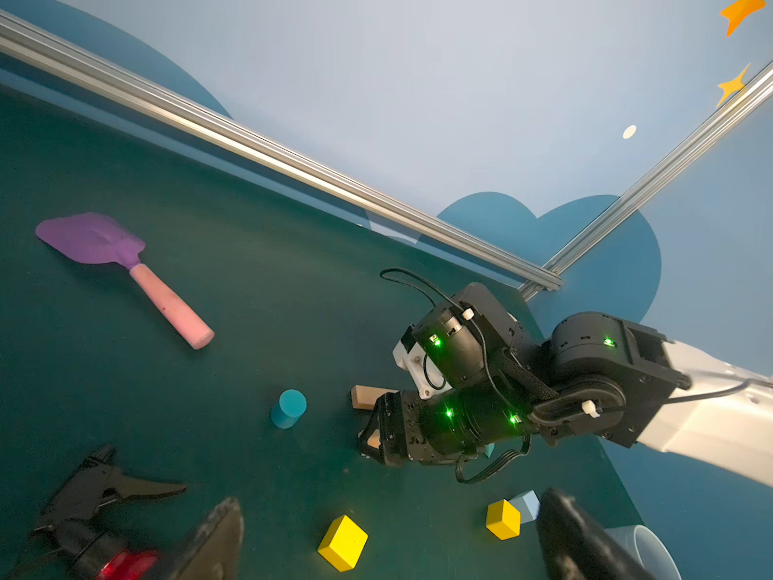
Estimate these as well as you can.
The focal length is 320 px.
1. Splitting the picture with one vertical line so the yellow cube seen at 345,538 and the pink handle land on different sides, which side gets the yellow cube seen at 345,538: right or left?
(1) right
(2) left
1
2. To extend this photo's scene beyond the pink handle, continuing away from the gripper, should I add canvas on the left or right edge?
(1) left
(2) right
1
